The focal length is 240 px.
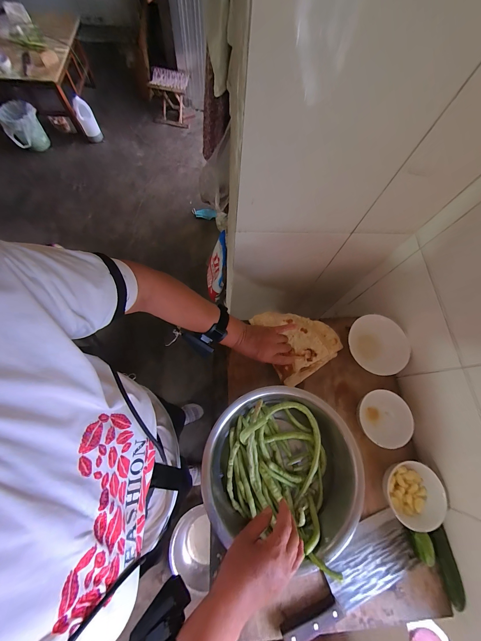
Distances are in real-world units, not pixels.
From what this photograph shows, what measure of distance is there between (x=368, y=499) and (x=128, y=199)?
190.0 centimetres

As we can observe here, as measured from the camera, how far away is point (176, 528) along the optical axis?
1003 mm

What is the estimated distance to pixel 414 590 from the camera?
434 millimetres

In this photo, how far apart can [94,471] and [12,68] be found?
244.4cm

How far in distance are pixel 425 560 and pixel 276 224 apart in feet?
2.234

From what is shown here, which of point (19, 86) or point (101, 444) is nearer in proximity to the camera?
point (101, 444)

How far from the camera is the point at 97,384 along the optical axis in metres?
0.249

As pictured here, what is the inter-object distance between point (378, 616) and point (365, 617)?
0.92 inches

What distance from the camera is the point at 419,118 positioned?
30.5 centimetres

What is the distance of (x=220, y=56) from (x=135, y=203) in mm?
1143

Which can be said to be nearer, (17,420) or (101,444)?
(17,420)

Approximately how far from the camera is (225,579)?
0.944 ft

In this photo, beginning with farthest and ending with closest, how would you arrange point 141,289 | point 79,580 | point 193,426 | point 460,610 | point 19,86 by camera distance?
point 19,86, point 193,426, point 460,610, point 141,289, point 79,580

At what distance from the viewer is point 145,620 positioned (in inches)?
10.96

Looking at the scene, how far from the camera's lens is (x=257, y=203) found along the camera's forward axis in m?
0.405

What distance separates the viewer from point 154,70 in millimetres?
1538

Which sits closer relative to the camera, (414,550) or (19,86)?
(414,550)

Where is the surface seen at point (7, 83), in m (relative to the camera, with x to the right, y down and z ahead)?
(-1.497, -1.526, 1.520)

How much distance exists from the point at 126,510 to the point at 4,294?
25.7cm

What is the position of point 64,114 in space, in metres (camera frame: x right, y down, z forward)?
(-1.226, -1.432, 1.645)

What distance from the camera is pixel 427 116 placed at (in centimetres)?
30.1

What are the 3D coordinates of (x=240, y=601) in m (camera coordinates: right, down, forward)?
(0.000, 0.328, 0.275)

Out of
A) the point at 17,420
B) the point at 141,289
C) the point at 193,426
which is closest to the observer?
the point at 17,420
